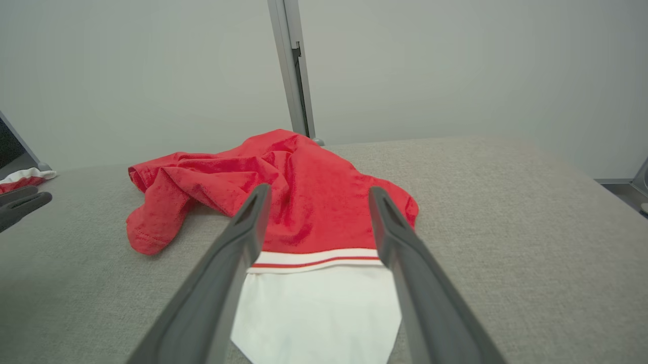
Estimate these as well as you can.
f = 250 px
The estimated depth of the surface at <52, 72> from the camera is 67 cm.
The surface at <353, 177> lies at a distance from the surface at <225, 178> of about 16 cm.
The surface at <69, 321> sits 20 cm from the camera.
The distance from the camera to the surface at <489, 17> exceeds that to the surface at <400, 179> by 20 cm.
